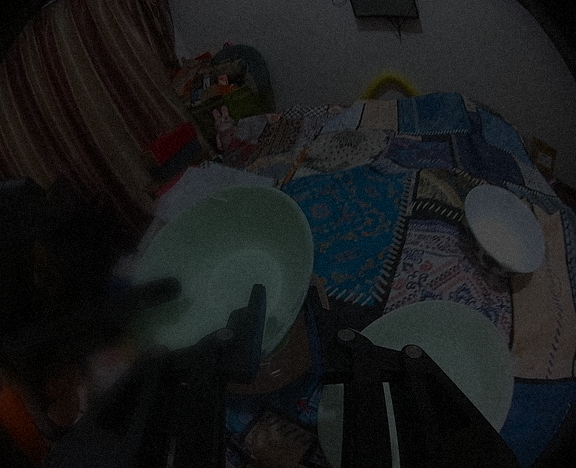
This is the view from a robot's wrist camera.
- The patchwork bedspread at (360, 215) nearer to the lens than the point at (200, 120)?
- Yes.
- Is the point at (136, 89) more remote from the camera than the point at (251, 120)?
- Yes.
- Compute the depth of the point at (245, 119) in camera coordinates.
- The point at (245, 119) sits about 85.0 cm away.
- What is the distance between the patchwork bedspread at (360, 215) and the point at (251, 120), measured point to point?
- Just about 77.3 cm.
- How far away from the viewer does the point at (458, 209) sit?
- The camera is 23.7 cm from the point at (458, 209).
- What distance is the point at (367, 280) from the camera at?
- Roughly 23.0 cm.
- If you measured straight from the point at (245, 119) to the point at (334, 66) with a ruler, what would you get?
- Approximately 81.8 cm.
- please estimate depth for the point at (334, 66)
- Its depth is about 109.4 cm.
